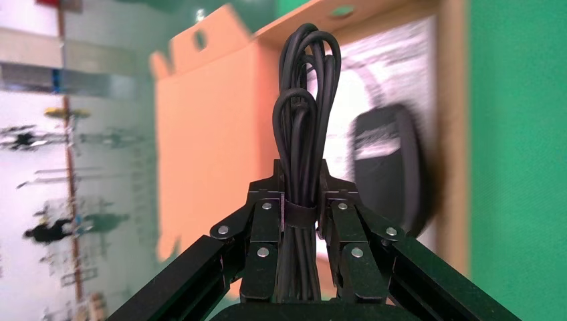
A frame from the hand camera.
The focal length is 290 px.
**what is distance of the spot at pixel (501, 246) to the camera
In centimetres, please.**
17.6 centimetres

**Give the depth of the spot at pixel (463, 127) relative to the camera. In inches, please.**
7.3 inches

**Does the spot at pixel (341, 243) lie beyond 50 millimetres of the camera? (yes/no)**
yes

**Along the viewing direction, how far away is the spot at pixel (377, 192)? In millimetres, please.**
220 millimetres

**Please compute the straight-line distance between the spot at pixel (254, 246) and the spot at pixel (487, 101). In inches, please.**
6.5 inches

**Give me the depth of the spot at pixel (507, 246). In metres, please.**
0.174 metres

